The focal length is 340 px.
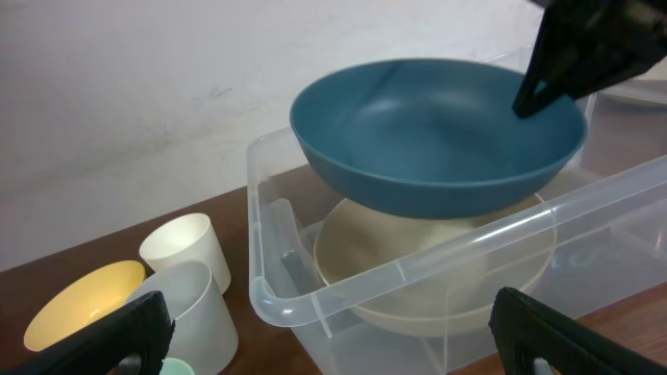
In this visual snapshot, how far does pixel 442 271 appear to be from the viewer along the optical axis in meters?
0.161

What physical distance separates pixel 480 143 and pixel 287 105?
371 mm

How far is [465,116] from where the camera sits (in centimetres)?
30.7

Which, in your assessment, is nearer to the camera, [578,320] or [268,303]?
[268,303]

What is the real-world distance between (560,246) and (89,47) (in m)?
0.620

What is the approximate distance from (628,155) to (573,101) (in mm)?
162

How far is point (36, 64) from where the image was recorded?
48.5cm

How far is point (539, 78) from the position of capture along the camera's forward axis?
0.250 m

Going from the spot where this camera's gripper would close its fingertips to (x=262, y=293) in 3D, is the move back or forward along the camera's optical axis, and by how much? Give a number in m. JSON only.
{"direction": "forward", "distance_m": 0.072}

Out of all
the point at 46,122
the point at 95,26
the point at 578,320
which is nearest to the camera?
the point at 578,320

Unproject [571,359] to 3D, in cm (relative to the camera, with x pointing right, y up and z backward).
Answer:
(4.6, -3.4, -6.5)

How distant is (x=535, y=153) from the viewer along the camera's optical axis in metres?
0.247

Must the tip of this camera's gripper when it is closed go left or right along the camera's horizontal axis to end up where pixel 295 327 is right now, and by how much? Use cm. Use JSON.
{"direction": "left", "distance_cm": 1.9}

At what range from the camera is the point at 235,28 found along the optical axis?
1.690 ft

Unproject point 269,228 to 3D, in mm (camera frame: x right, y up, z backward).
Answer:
(-47, -29, -244)

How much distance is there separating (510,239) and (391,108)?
7.33 inches

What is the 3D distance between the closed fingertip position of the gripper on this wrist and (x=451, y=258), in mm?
86

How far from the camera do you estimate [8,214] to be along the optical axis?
559 mm

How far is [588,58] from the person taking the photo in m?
0.215

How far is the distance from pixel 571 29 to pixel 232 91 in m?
0.463

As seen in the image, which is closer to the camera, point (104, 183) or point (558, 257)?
point (558, 257)

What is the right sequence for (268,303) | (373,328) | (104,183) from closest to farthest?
(268,303) < (373,328) < (104,183)

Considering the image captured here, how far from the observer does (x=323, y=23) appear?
53.9cm

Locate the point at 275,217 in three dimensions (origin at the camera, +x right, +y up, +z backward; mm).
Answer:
(-50, -24, -287)

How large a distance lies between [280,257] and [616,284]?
0.800 feet

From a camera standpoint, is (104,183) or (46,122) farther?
(104,183)

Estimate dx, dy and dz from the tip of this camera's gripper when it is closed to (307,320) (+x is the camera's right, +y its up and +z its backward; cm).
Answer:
(-1.1, -2.7, -5.9)
